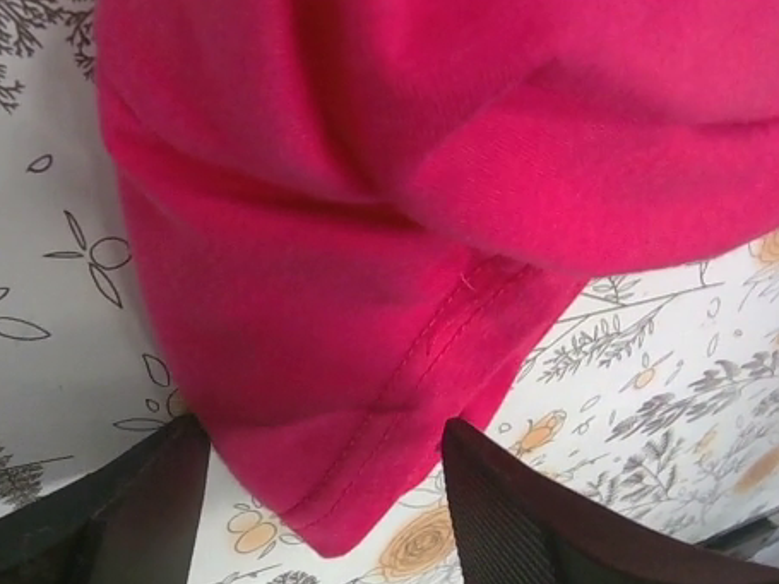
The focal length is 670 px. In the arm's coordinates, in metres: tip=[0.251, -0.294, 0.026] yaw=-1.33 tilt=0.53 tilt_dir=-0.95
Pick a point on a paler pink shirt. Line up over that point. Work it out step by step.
Paler pink shirt: at (384, 143)
Spot straight below the gripper: (317, 431)
Gap right in the image ≈ -0.012 m (measured parallel to the ground, though from here the point appears right of the landing spot)
Gap up in the image ≈ 0.082 m
Image right, in the arm's axes = (cos(yaw), sin(yaw)) = (cos(-1.33), sin(-1.33)) = (0.238, -0.971)
Image up, in the arm's axes = (-sin(yaw), cos(yaw)) = (0.971, 0.238)
Move = gap right × image right + gap up × image up = -0.012 × (0.238, -0.971) + 0.082 × (0.971, 0.238) = (0.077, 0.031) m
Goal = tip + move = (0.251, -0.294) + (0.077, 0.031) = (0.328, -0.263) m
Length of the move = √(0.077² + 0.031²) = 0.083 m
Lined up before moving (within 0.02 m)? 0.083 ≥ 0.02, so no
